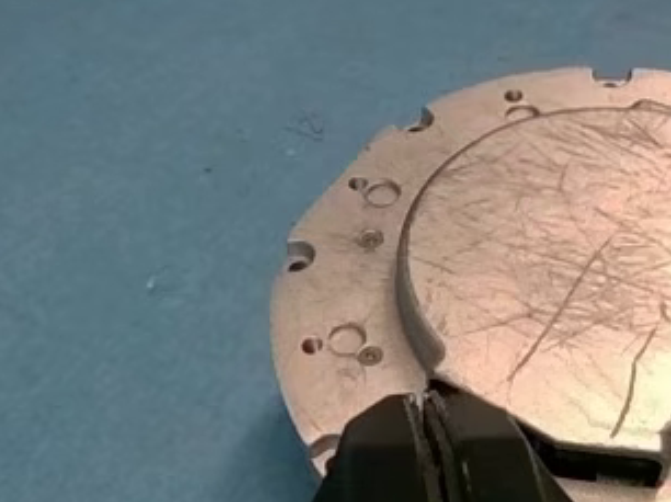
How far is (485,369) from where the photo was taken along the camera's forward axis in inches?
4.10

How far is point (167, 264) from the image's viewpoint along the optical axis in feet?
0.63

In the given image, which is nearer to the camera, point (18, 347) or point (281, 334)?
point (281, 334)

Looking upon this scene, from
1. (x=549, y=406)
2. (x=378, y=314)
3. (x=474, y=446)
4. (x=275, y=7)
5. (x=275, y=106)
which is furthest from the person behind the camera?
(x=275, y=7)

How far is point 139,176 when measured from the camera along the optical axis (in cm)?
21.6

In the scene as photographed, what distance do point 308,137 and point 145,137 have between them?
1.67 inches

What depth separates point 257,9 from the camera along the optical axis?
0.906 feet

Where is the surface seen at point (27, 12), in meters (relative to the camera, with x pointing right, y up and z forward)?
(-0.098, 0.076, 0.282)

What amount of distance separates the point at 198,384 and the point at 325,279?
0.05m

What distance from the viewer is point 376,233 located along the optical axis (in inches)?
5.15

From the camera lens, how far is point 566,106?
141 millimetres

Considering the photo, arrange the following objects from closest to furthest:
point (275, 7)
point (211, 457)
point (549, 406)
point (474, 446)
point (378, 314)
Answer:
1. point (474, 446)
2. point (549, 406)
3. point (378, 314)
4. point (211, 457)
5. point (275, 7)

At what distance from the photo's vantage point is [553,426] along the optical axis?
9.8 cm

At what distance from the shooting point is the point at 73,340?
0.18 metres

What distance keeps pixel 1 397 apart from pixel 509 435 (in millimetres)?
118

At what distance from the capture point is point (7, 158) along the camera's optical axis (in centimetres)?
22.4

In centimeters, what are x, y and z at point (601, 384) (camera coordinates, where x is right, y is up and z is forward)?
(3.1, -1.6, 10.1)

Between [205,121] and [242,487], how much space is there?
0.375ft

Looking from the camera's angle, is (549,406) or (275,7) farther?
(275,7)

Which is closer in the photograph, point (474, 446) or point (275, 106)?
point (474, 446)

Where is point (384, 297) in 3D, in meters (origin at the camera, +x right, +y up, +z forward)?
(0.007, -0.007, 0.122)

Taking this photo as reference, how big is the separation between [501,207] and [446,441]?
0.163 ft

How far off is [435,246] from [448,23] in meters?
0.16
